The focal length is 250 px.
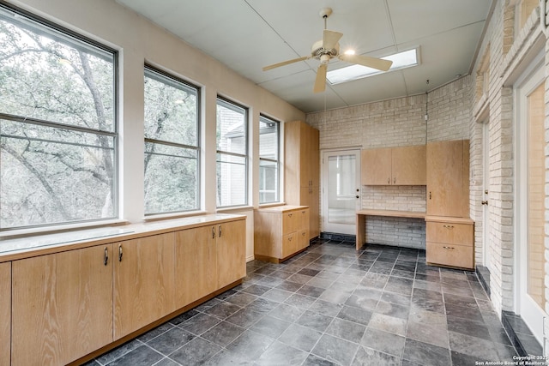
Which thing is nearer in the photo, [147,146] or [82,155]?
[82,155]

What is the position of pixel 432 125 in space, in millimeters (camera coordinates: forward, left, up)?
(5027, -3164, 1149)

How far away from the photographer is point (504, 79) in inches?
90.4

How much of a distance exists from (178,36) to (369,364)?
13.0 ft

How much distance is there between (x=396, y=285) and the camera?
132 inches

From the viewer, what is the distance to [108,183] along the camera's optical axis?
2580mm

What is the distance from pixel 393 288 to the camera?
3.27 metres

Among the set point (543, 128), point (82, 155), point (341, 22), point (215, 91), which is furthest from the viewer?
point (215, 91)

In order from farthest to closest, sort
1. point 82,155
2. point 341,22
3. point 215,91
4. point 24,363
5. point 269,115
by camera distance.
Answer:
point 269,115 > point 215,91 > point 341,22 > point 82,155 > point 24,363

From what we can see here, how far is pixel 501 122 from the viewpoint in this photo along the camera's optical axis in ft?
7.93

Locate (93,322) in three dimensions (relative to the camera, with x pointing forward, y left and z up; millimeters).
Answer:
(1924, 1381, -1070)

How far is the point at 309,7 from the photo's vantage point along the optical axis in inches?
105

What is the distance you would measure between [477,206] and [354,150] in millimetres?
2698

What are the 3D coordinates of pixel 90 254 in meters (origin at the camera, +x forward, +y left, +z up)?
(1.91, 1.40, -0.54)

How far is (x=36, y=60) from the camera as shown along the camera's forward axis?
2.14 metres

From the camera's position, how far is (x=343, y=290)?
3.23 meters

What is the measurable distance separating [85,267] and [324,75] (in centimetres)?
298

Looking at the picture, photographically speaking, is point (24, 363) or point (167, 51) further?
point (167, 51)

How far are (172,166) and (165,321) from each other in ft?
5.81

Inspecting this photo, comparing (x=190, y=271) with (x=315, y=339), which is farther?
(x=190, y=271)

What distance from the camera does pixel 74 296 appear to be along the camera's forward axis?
5.99ft

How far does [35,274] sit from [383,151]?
17.6 feet

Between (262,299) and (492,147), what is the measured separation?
10.2 ft
